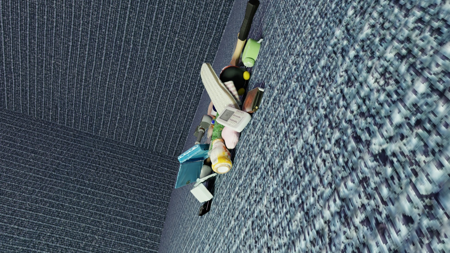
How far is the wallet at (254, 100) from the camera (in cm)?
92.6
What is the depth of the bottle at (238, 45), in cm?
146.5
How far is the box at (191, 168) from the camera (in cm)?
114.7
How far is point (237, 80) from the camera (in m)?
1.10
